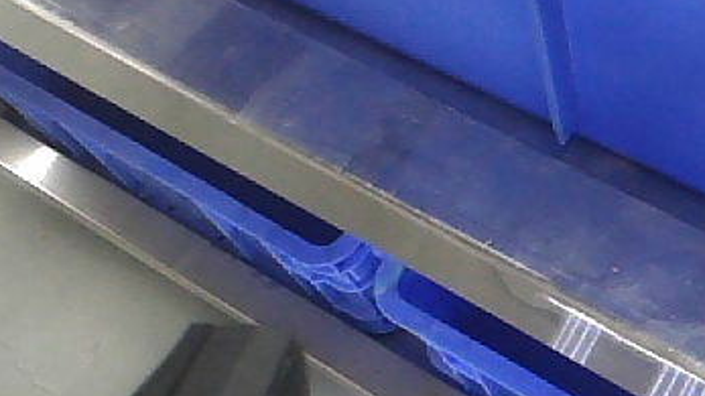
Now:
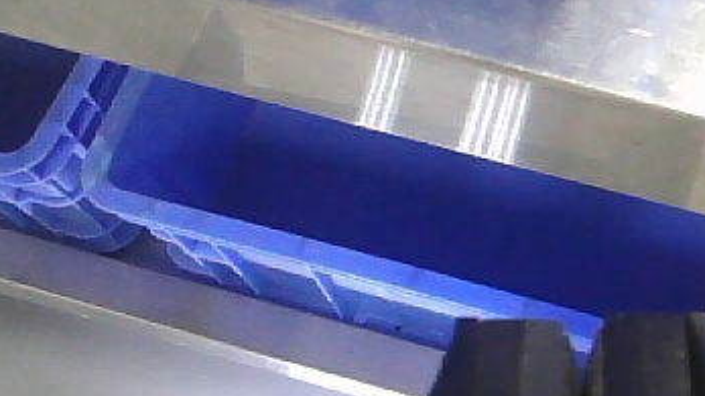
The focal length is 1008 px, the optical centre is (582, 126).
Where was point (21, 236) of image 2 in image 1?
[306, 303]
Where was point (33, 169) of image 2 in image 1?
[336, 265]
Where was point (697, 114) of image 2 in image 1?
out of view
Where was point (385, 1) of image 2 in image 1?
out of view
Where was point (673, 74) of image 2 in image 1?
out of view
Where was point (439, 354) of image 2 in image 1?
out of view
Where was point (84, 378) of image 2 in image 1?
out of view
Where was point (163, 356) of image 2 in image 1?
out of view
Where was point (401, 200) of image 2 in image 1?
hidden
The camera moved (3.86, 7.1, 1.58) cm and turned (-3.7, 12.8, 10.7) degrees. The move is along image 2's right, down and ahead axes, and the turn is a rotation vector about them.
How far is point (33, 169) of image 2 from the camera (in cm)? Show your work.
Same point in image 1: (336, 265)
Lens distortion: small
Corrected for the turn = (336, 265) rotated by (3.7, -12.8, -10.7) degrees = (111, 276)
Parallax in y = 276 - 169 = 107 px
Pixels from centre = 276 - 126 = 150 px
Depth = (focal length × move down - pixels from centre × move ahead) / parallax = (1008 × 7.1 - 150 × 1.58) / 107 = (7156.8 - 237) / 107 = 6919.8 / 107 = 64.7 cm
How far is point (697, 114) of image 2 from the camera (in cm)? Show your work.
Same point in image 1: out of view, so can't triangulate
Depth ≈ 25.0 cm
